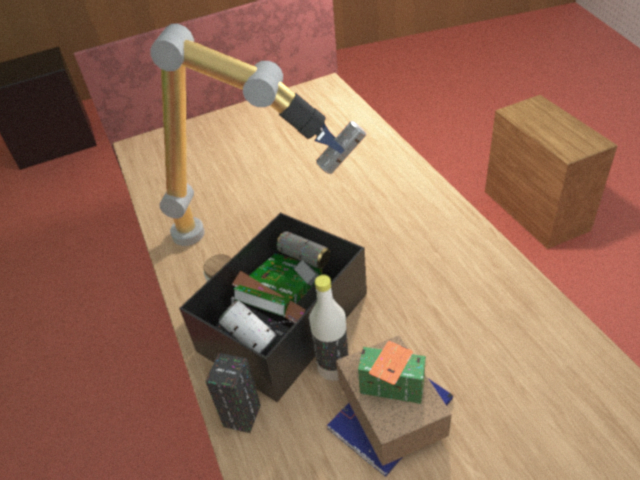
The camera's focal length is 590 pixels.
[INFO] viewer distance to the block at (306, 272) (meters): 1.45
[INFO] distance camera to the can at (247, 327) (meters): 1.31
[INFO] spatial distance the card at (391, 362) to pixel (381, 390) (meters): 0.07
